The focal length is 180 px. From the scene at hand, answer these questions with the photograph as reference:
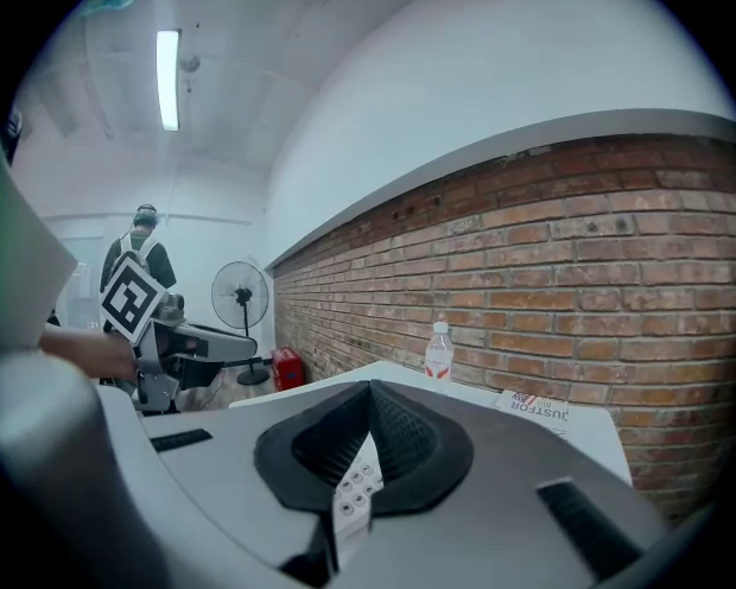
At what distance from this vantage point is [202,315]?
1.941 metres

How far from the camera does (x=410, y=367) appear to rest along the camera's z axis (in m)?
0.677

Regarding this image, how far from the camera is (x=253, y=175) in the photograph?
2354mm

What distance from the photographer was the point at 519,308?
39.9cm

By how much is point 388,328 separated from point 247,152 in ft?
10.630

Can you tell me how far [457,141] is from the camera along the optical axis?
368 millimetres

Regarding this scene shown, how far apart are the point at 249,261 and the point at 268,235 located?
587 mm

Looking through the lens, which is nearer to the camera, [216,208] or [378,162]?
[378,162]

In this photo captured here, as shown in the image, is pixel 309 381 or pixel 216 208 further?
pixel 216 208

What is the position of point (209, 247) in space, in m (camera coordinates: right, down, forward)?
(-2.246, -0.662, 2.021)

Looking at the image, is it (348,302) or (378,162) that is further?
(348,302)

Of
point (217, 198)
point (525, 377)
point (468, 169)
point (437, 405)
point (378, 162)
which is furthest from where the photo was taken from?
point (217, 198)

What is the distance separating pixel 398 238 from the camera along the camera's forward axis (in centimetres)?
72.3

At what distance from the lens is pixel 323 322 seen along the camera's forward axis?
4.036 ft

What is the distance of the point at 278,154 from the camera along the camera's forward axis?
2173 millimetres

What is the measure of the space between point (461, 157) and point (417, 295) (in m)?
0.475

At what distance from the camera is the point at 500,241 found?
43.4 cm

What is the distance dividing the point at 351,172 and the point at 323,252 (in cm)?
61.8

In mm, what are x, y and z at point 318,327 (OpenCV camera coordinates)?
(-365, 242, 1293)

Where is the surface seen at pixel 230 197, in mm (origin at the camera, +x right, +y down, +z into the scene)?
(-2112, -1486, 2174)

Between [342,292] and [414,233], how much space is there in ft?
1.811

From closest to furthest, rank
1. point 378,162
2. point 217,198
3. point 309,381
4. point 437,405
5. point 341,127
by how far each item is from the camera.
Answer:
point 437,405 < point 378,162 < point 341,127 < point 309,381 < point 217,198

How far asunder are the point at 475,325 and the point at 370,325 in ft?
1.574
